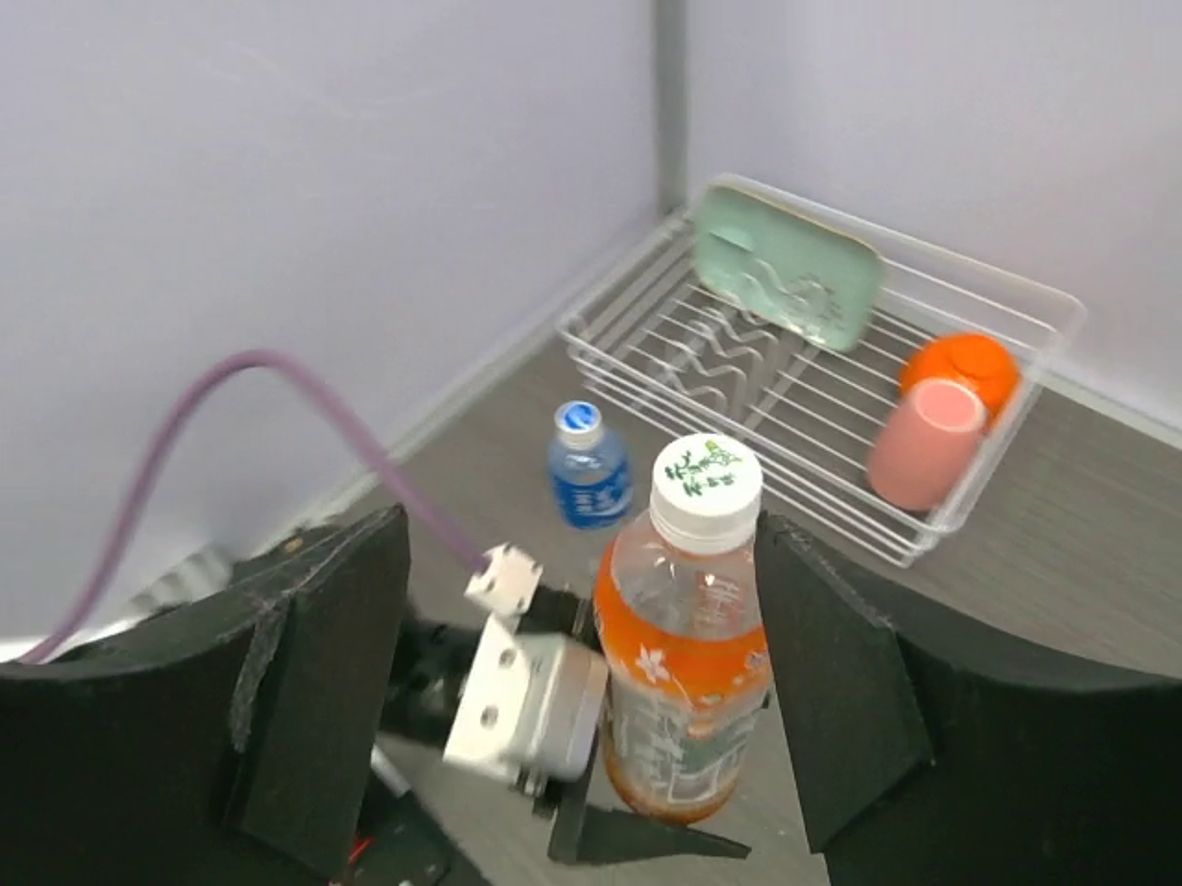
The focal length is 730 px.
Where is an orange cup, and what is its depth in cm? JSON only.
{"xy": [926, 447], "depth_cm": 59.8}
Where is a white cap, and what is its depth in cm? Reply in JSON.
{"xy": [708, 478], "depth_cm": 19.0}
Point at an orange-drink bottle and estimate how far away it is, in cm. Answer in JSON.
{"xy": [684, 641], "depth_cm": 21.7}
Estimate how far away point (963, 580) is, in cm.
63.8
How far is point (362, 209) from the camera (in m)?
0.669
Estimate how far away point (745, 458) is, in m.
0.194
